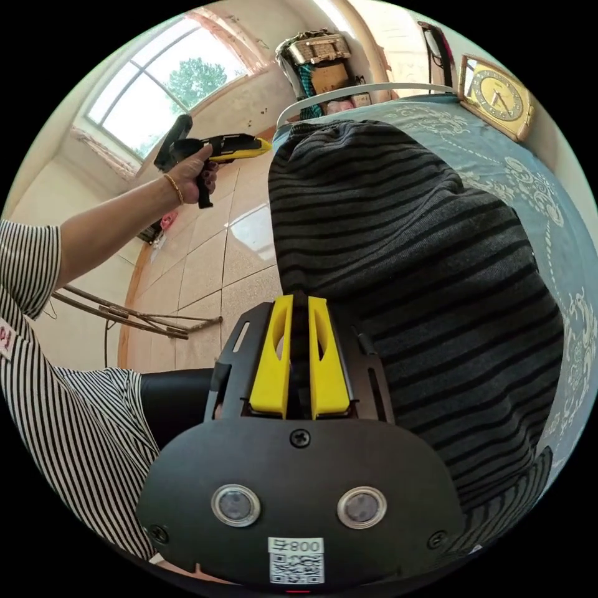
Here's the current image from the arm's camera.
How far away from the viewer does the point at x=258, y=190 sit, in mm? 1401 mm
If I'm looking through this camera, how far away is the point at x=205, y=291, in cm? 126.9 cm
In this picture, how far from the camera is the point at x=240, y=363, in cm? 7.4 cm
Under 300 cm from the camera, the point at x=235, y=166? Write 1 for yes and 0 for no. 1
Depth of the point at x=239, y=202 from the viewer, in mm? 1479 mm
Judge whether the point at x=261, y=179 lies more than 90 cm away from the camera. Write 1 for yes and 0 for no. 1
